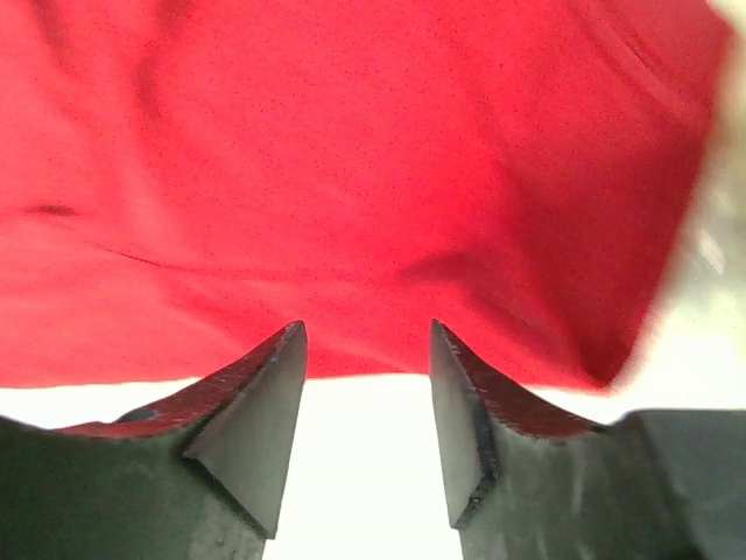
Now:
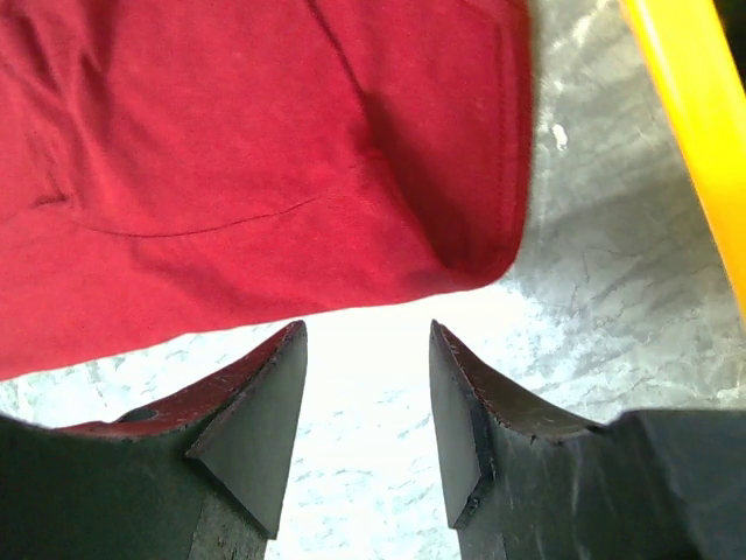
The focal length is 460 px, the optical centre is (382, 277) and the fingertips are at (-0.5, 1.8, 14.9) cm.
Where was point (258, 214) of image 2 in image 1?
[342, 268]
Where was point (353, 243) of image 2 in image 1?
[456, 318]
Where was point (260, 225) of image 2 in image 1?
[343, 281]
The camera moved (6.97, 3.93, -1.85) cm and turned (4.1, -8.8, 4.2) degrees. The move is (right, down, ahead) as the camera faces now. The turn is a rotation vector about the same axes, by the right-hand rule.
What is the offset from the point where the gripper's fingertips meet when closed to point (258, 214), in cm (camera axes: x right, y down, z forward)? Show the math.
In image 1: (342, 268)
Lens distortion: small
With the camera's turn undone = (342, 268) rotated by (-4.1, 8.8, -4.2) degrees = (413, 301)
Disparity in x = 413 - 258 = 155 px
Pixels from centre = 413 - 382 = 31 px
Depth = (focal length * move right - pixels from centre * move ahead) / disparity = (460 * 6.97 - 31 * (-1.85)) / 155 = (3206.2 - (-57.35)) / 155 = 3263.55 / 155 = 21.1 cm
Right of the camera = (x - centre x) * depth / focal length = (258 - 382) * 21.1 / 460 = -5.7 cm
Down from the camera = (y - centre y) * depth / focal length = (214 - 277) * 21.1 / 460 = -2.9 cm
From the fingertips = (right, down, depth) - fingertips = (-5.7, -2.9, 21.1) - (-0.5, 1.8, 14.9) = (-5.2, -4.7, 6.2) cm
Would the fingertips close on that exact spot? no
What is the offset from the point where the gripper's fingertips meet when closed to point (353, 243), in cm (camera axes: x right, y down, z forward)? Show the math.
In image 1: (456, 318)
Lens distortion: small
With the camera's turn undone = (456, 318) rotated by (-4.1, 8.8, -4.2) degrees = (536, 345)
Disparity in x = 536 - 353 = 183 px
Pixels from centre = 536 - 382 = 154 px
Depth = (focal length * move right - pixels from centre * move ahead) / disparity = (460 * 6.97 - 154 * (-1.85)) / 183 = (3206.2 - (-284.9)) / 183 = 3491.1 / 183 = 19.1 cm
Right of the camera = (x - centre x) * depth / focal length = (353 - 382) * 19.1 / 460 = -1.2 cm
Down from the camera = (y - centre y) * depth / focal length = (243 - 277) * 19.1 / 460 = -1.4 cm
From the fingertips = (right, down, depth) - fingertips = (-1.2, -1.4, 19.1) - (-0.5, 1.8, 14.9) = (-0.7, -3.2, 4.2) cm
Would the fingertips close on that exact spot? no
